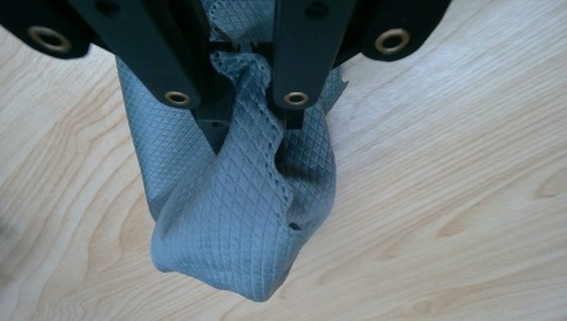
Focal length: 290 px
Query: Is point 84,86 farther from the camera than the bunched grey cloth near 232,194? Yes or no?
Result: yes
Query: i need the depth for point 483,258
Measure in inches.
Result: 6.7 inches from the camera.
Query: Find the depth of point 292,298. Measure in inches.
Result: I'd say 8.3 inches.
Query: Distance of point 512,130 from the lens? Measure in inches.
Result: It's 5.1 inches away.
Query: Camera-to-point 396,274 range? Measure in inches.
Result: About 7.4 inches from the camera.
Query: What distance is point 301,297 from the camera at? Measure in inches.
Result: About 8.2 inches.
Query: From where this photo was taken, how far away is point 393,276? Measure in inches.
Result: Depth: 7.4 inches.
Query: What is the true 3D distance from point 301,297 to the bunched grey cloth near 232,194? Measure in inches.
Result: Close to 5.9 inches.
